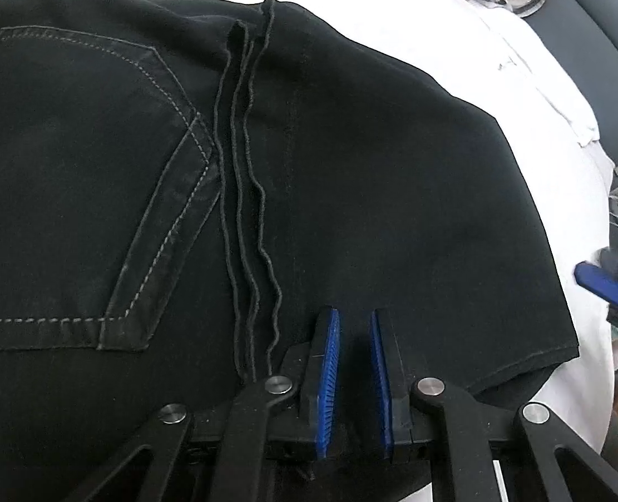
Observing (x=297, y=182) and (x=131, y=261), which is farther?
(x=297, y=182)

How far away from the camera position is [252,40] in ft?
0.426

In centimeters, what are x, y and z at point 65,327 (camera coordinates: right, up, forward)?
(-7.1, -2.2, 7.9)

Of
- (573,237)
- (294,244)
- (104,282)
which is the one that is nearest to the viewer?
(104,282)

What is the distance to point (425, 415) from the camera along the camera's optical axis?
71 millimetres

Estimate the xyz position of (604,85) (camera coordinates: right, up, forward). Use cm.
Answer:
(119.8, 67.7, 89.7)

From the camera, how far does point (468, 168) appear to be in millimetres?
177

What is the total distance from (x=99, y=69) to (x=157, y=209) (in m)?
0.066

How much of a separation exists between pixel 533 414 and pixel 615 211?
1.527m

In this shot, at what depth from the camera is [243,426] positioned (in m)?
0.066

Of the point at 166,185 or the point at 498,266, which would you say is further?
the point at 498,266

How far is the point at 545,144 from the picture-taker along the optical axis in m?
0.472

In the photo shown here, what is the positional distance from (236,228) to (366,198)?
58 millimetres

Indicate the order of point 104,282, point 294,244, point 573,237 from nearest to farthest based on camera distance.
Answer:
point 104,282 < point 294,244 < point 573,237

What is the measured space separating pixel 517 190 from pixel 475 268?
78 millimetres

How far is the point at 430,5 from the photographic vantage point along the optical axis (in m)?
0.501

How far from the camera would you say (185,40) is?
126mm

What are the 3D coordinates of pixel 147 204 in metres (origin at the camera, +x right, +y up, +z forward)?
(-0.054, 0.015, 0.106)

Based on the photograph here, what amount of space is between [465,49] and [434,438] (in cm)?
59.5

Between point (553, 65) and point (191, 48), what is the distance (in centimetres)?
132.5

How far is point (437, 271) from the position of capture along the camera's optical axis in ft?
0.485

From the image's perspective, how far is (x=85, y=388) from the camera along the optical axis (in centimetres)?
7.9
